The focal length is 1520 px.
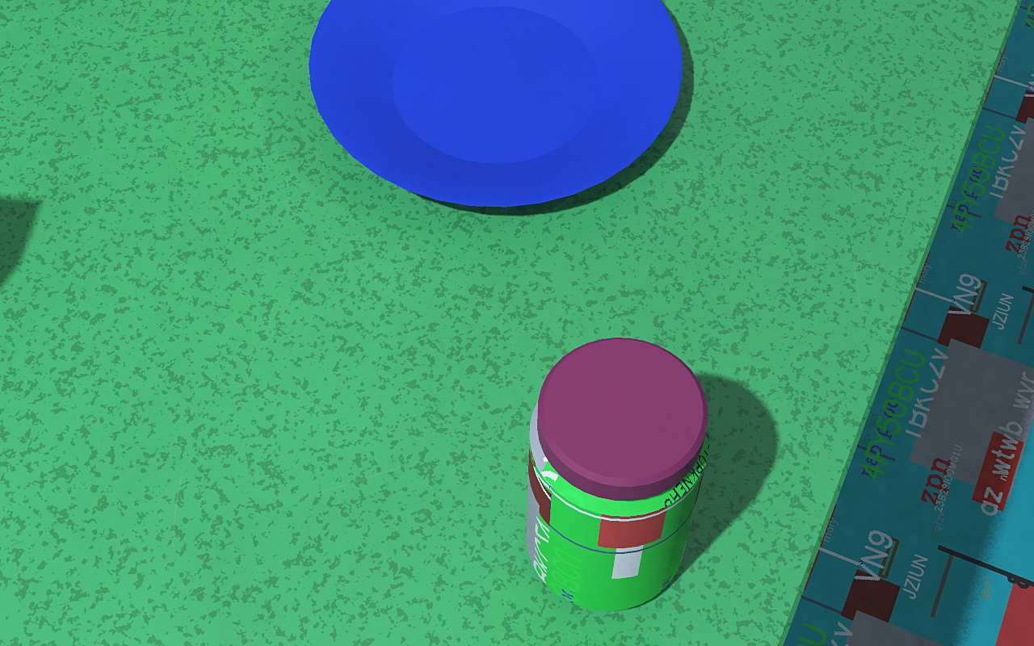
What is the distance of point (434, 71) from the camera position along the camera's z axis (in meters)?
0.76

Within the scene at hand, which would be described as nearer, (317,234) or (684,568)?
(684,568)

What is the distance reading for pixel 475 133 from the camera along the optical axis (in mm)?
735

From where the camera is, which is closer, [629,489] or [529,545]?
[629,489]

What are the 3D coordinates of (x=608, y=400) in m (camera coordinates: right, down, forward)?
(0.032, 0.027, 0.531)

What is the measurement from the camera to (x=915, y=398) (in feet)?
5.16

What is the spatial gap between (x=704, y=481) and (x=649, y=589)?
0.211 ft

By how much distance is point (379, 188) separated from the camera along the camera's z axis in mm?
722

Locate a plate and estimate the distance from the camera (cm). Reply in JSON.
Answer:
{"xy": [495, 92], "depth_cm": 75.0}

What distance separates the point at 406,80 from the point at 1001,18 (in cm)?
30.9

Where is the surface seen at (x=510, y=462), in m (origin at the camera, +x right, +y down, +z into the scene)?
(-0.003, 0.059, 0.645)

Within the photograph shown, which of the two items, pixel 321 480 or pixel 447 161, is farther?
pixel 447 161

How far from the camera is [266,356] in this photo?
67.2 cm

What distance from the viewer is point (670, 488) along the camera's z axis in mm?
531

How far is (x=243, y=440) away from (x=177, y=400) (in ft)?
0.12

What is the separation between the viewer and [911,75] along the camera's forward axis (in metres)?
0.76

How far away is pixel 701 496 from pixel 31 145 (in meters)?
0.36

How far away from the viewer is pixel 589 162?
2.339 ft
